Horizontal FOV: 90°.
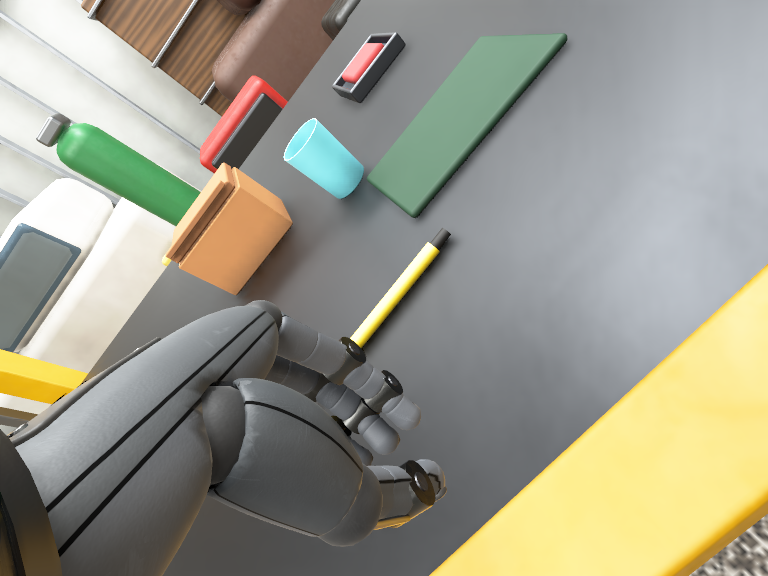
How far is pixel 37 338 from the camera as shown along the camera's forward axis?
2.700 m

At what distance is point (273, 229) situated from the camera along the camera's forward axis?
609mm

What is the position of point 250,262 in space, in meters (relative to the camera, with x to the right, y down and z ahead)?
(-0.218, -0.042, 0.622)

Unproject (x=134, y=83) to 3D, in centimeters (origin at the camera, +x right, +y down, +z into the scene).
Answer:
(-227.8, -186.7, 347.7)

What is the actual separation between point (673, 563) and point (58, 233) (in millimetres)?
3357

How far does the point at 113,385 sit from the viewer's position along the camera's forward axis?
6.6cm

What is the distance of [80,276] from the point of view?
2601 millimetres

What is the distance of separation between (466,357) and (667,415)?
123 millimetres

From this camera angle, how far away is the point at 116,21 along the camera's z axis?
2.871m

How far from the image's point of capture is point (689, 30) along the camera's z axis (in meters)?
0.272

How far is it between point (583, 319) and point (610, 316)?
0.57 inches

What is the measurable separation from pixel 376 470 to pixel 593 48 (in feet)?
1.278

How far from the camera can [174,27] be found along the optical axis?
3.010 m

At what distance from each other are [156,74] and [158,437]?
4475 millimetres

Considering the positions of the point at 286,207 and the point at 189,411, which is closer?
the point at 189,411

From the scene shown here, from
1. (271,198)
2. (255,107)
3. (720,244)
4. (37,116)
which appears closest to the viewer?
(720,244)

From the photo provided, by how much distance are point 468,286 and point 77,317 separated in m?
3.269

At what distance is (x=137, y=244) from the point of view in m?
2.593

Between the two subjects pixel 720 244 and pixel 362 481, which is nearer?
pixel 362 481

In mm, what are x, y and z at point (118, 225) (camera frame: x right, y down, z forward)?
(-1757, -414, 2520)

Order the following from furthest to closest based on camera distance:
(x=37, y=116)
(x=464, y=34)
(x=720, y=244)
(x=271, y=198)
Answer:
(x=37, y=116)
(x=271, y=198)
(x=464, y=34)
(x=720, y=244)

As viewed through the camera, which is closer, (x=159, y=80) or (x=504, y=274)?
(x=504, y=274)

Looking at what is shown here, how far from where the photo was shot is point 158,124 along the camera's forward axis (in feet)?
11.727
